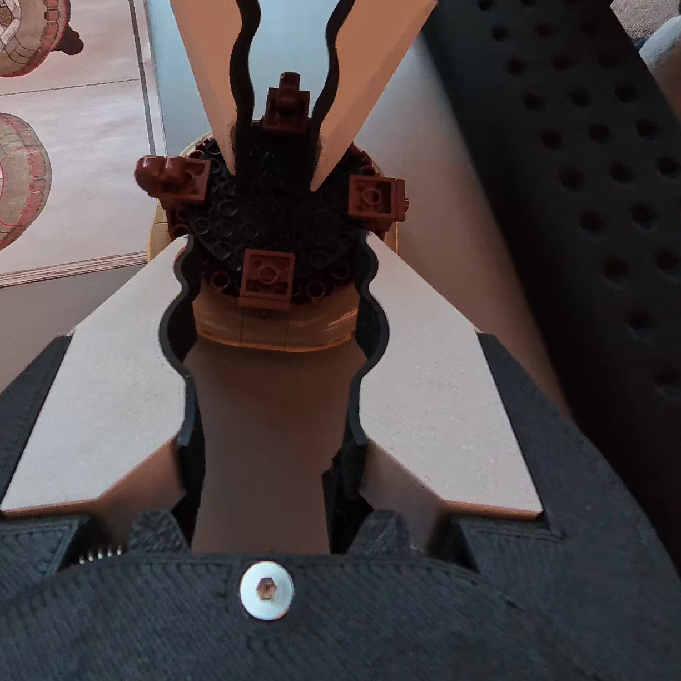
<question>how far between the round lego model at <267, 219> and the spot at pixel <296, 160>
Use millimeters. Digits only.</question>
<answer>25</answer>
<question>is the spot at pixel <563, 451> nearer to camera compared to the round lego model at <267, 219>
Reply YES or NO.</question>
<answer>YES</answer>
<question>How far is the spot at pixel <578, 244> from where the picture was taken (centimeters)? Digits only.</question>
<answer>19.4</answer>
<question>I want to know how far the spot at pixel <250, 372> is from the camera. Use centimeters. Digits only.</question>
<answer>17.7</answer>
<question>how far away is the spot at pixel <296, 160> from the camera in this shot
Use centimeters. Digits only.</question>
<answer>15.1</answer>
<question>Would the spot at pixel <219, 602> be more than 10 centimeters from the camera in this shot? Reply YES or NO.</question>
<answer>NO</answer>
